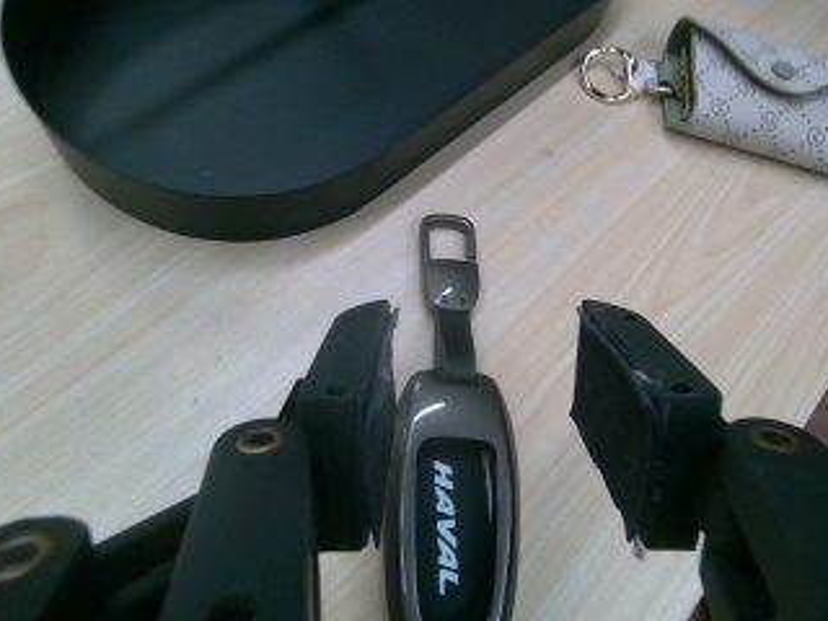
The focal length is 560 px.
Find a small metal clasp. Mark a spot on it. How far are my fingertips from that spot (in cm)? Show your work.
Where the fingertips would meet: pixel (480, 348), depth ≈ 11.4 cm
Small metal clasp: pixel (632, 71), depth ≈ 26.9 cm
Ahead = object depth − fingertip depth = 26.9 − 11.4 = 15.5 cm
Right of the fingertips ≈ 8.7 cm
Down from the fingertips ≈ -12.3 cm
Straight-line distance = √(ahead² + right² + down²) = √(15.5² + 8.7² + (-12.3)²) = 21.6 cm
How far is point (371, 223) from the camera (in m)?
0.22
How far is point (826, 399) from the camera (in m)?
0.29
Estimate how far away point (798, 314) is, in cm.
23.7
